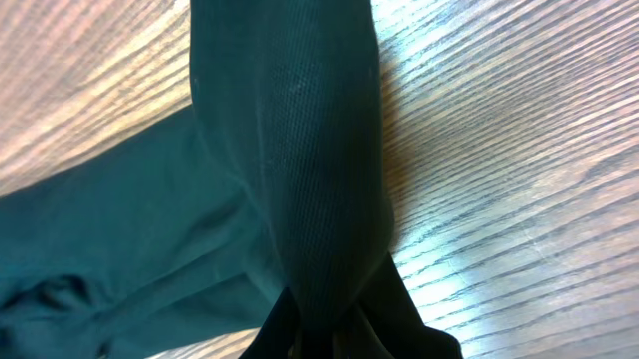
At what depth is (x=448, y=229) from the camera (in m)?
0.167

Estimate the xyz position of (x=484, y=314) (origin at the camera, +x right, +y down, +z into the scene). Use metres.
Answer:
(0.088, 0.072, 0.174)

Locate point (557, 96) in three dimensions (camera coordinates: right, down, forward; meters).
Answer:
(0.103, -0.036, 0.140)

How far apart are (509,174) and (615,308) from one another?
84mm

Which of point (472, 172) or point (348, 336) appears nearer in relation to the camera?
point (348, 336)

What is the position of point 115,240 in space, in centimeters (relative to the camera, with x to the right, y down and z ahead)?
(-13.2, 3.9, 20.7)

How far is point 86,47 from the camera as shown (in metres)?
0.189

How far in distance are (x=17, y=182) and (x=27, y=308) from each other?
93mm

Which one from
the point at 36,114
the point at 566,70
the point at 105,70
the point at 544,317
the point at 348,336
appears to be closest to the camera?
the point at 348,336

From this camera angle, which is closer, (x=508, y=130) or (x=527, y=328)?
(x=508, y=130)

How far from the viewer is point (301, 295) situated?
0.079 metres

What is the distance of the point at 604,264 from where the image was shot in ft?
0.503

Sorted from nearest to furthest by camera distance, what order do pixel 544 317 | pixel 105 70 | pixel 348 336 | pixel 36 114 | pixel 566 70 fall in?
pixel 348 336
pixel 566 70
pixel 544 317
pixel 105 70
pixel 36 114

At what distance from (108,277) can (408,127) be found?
0.213 m

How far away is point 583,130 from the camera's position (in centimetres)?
14.1

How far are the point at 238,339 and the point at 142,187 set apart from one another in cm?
11.9

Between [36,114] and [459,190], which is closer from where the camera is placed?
[459,190]

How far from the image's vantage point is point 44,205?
0.713ft

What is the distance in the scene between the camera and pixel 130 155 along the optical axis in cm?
19.6

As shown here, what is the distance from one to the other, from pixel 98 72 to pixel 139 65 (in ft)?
0.100

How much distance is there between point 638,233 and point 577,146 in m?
0.049

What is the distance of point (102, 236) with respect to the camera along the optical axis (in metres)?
0.208

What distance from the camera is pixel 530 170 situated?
150mm
